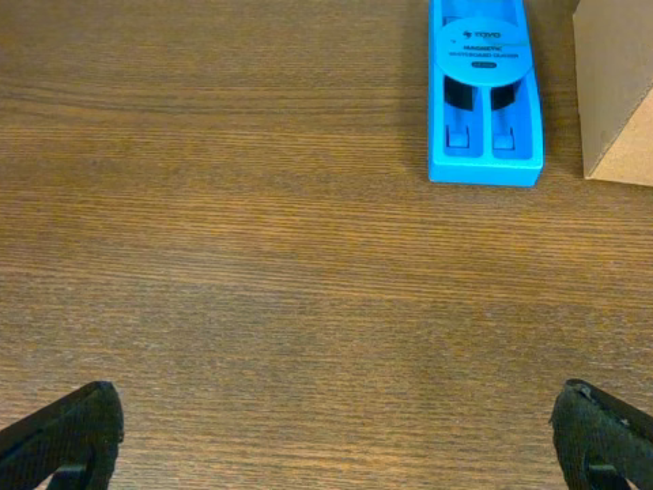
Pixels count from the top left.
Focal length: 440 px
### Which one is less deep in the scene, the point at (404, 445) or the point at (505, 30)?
The point at (404, 445)

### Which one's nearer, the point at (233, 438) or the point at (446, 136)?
The point at (233, 438)

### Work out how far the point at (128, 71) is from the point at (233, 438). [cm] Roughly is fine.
24 cm

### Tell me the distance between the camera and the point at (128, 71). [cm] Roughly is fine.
29 cm

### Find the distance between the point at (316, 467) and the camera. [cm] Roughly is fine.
17 cm

